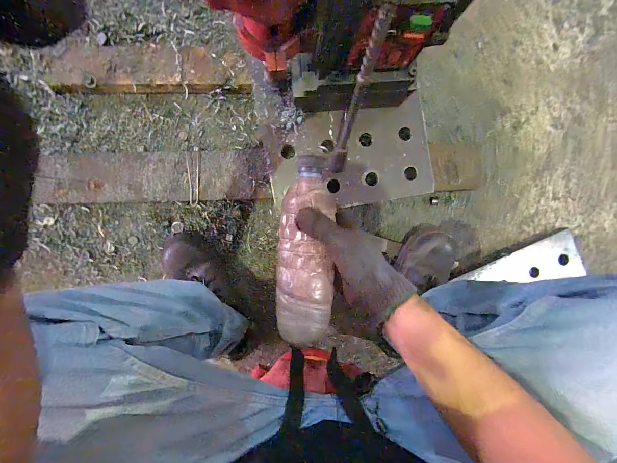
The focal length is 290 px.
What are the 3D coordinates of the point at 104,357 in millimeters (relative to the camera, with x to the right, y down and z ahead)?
(-174, 108, 247)

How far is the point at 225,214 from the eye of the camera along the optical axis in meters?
0.61

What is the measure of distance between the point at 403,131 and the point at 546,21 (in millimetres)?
490

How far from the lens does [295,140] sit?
522mm

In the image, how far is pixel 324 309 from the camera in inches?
13.76

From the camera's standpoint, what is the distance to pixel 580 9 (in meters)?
0.67

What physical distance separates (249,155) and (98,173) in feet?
0.96

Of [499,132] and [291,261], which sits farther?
[499,132]

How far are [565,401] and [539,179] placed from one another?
580mm

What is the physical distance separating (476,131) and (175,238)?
0.69 meters

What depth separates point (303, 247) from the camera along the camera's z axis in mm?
332

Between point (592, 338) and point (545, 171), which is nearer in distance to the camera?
point (592, 338)

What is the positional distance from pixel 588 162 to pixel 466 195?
31.1 centimetres

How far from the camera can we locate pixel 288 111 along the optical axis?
1.690 feet

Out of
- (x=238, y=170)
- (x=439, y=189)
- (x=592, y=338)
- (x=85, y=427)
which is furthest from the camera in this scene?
(x=439, y=189)

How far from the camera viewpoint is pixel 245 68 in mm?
558

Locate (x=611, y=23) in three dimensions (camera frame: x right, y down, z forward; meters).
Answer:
(0.703, -0.483, 0.670)

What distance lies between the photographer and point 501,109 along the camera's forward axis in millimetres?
662

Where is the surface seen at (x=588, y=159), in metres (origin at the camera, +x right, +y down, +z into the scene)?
(0.658, -0.169, 0.678)

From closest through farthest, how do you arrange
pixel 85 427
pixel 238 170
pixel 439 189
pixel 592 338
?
1. pixel 85 427
2. pixel 592 338
3. pixel 238 170
4. pixel 439 189

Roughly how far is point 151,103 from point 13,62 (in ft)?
0.87

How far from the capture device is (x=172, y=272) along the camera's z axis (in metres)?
0.57

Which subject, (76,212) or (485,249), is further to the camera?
(485,249)
